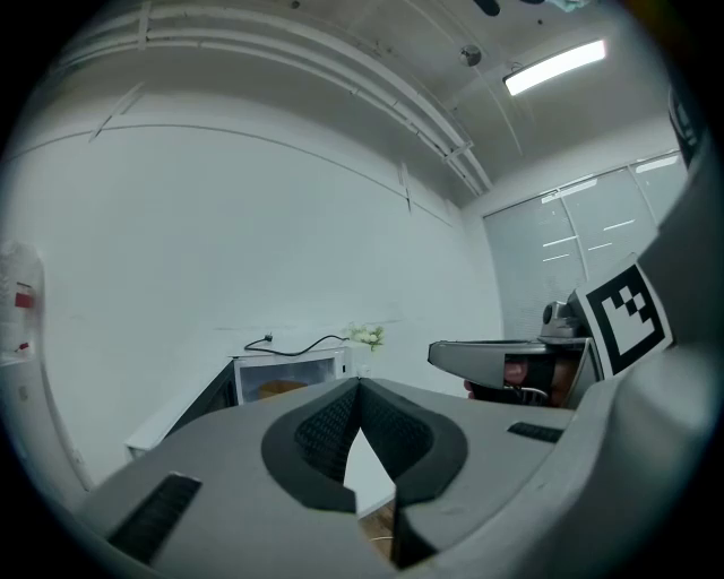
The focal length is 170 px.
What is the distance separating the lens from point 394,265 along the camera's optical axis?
130.0 cm

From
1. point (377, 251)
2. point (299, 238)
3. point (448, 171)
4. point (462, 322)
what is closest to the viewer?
point (299, 238)

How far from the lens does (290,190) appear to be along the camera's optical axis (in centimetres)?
92.5

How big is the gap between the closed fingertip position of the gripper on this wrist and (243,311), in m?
0.81

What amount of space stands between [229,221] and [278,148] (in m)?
0.67

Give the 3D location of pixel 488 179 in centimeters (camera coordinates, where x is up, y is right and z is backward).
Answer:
(158.0, 180.9, -187.9)

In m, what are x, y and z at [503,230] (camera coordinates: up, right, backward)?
(0.844, 2.033, -1.971)

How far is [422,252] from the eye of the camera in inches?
61.33

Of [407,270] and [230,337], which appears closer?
[230,337]

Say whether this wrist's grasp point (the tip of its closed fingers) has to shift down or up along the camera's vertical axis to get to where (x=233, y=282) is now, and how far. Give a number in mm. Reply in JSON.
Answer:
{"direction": "up", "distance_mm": 84}

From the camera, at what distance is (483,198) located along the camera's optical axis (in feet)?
7.10

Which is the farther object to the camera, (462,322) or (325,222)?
(462,322)

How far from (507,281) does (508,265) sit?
222 mm

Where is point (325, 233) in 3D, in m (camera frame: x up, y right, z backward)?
(0.341, -0.228, -1.013)

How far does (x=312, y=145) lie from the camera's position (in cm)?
107.8

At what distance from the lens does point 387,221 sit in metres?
1.36

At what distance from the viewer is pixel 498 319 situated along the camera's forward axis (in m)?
2.00

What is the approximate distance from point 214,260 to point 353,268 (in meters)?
0.77

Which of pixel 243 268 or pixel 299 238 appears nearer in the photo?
pixel 243 268

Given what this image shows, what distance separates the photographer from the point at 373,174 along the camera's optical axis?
139.5cm

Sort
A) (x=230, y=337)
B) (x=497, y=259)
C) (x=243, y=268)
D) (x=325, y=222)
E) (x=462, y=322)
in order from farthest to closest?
(x=497, y=259)
(x=462, y=322)
(x=325, y=222)
(x=243, y=268)
(x=230, y=337)

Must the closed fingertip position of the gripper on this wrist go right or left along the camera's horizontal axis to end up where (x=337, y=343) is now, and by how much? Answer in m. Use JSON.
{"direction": "left", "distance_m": 0.108}

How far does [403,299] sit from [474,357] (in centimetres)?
118.5

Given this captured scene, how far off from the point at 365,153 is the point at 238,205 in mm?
1304

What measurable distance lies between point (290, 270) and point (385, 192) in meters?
1.13

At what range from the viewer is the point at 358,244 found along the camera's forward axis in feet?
3.73

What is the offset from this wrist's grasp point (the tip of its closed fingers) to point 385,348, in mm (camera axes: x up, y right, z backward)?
(-353, 146, -998)
